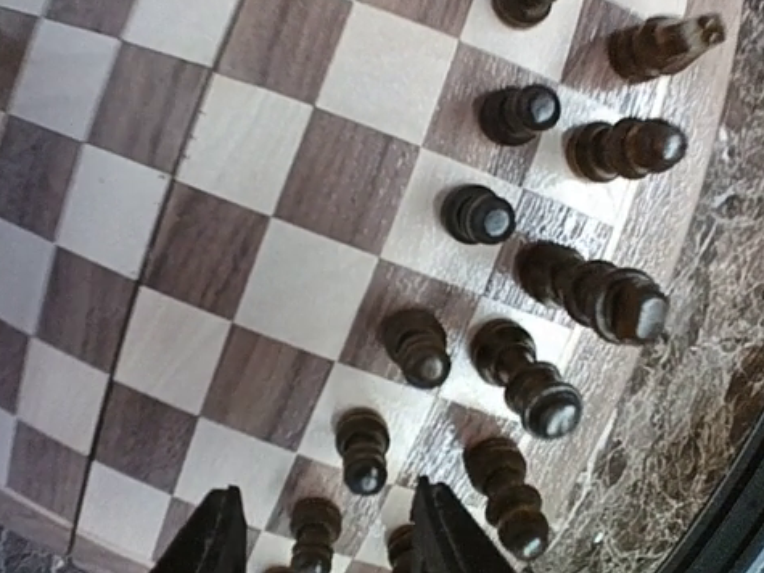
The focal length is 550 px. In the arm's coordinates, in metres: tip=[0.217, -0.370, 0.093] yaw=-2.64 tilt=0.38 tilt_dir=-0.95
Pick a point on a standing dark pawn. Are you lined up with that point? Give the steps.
Standing dark pawn: at (317, 536)
Spot straight below the gripper: (336, 406)
Gap right in the image: about -0.005 m
Gap up in the image: about -0.036 m
Image right, in the arm's axes = (cos(yaw), sin(yaw)) = (cos(-2.64), sin(-2.64)) = (-0.877, -0.481)
Image up, in the arm's axes = (-sin(yaw), cos(yaw)) = (0.481, -0.877)
Move = gap right * image right + gap up * image up = -0.005 * (-0.877, -0.481) + (-0.036) * (0.481, -0.877) = (-0.013, 0.034) m
New position = tip + move = (0.217, -0.370) + (-0.013, 0.034) = (0.204, -0.336) m
Distance to move = sqrt((-0.013)^2 + 0.034^2) = 0.036 m
Lined up (within 0.02 m)? 0.036 >= 0.02, so no
